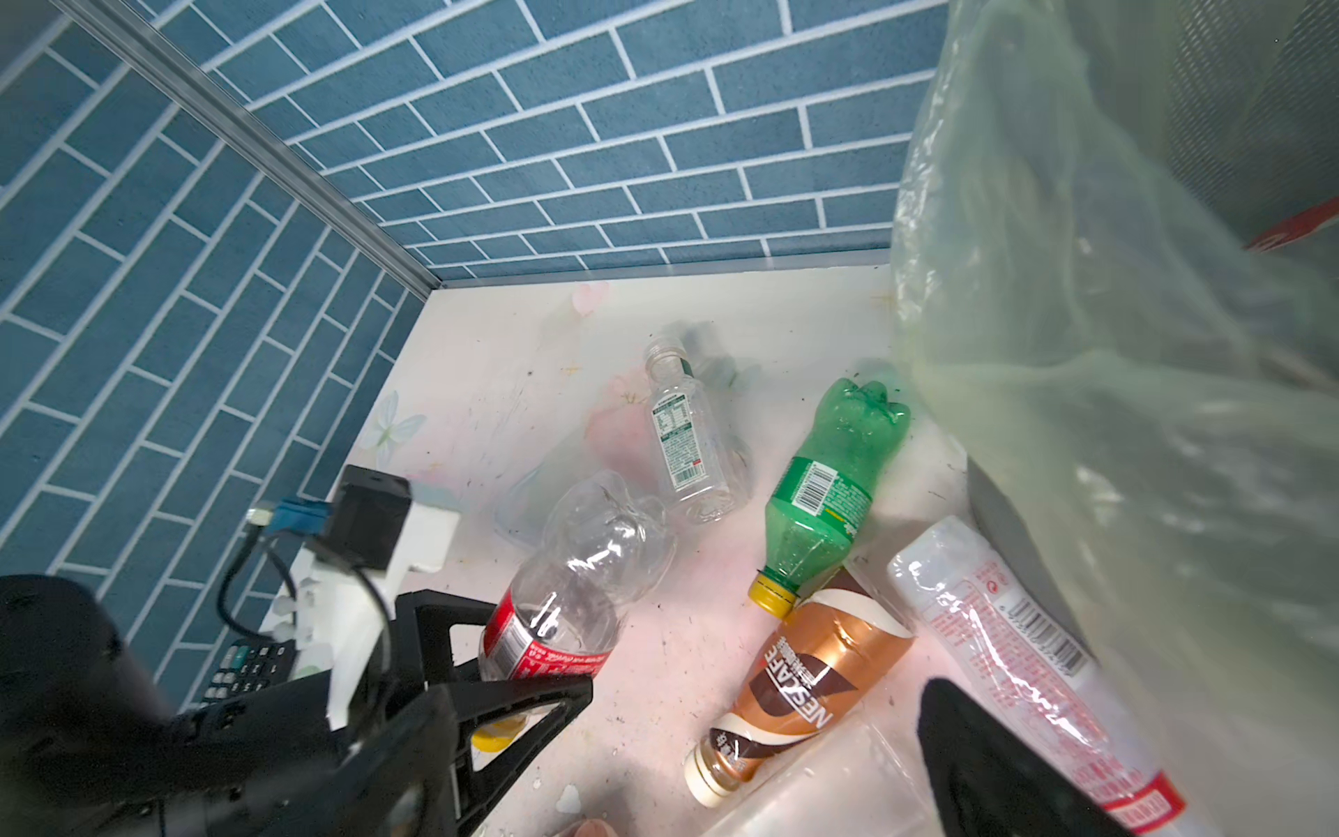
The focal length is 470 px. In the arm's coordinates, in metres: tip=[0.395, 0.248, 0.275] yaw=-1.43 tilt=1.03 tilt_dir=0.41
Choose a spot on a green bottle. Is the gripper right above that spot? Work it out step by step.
Green bottle: pixel (820, 498)
Where the gripper would land: (833, 714)
Error right in the picture: about 0.013 m (measured in the arm's xy plane; from this camera angle, the point appears left of the landing spot)
Error up in the picture: about 0.113 m
Picture right, in the arm's axes = (cos(yaw), sin(yaw)) = (cos(-1.43), sin(-1.43)) = (0.140, -0.990)
Picture up, in the arm's axes = (-sin(yaw), cos(yaw)) = (0.990, 0.140)
Move = error right * picture right + error up * picture up = 0.013 * (0.140, -0.990) + 0.113 * (0.990, 0.140) = (0.114, 0.003) m
Goal = tip + move = (0.395, 0.248) + (0.114, 0.003) = (0.509, 0.251) m
Length of the move = sqrt(0.114^2 + 0.003^2) = 0.114 m
Lined up (within 0.02 m)? 0.114 >= 0.02, so no
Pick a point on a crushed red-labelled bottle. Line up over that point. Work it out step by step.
Crushed red-labelled bottle: pixel (579, 573)
Where the gripper would land: (833, 714)
Error right in the picture: about -0.098 m
Error up in the picture: about 0.057 m
Picture right, in the arm's axes = (cos(yaw), sin(yaw)) = (cos(-1.43), sin(-1.43)) = (0.140, -0.990)
Picture up, in the arm's axes = (-sin(yaw), cos(yaw)) = (0.990, 0.140)
Move = error right * picture right + error up * picture up = -0.098 * (0.140, -0.990) + 0.057 * (0.990, 0.140) = (0.043, 0.105) m
Goal = tip + move = (0.395, 0.248) + (0.043, 0.105) = (0.438, 0.353) m
Length of the move = sqrt(0.043^2 + 0.105^2) = 0.113 m
Lined up before moving (within 0.02 m)? 0.113 >= 0.02, so no
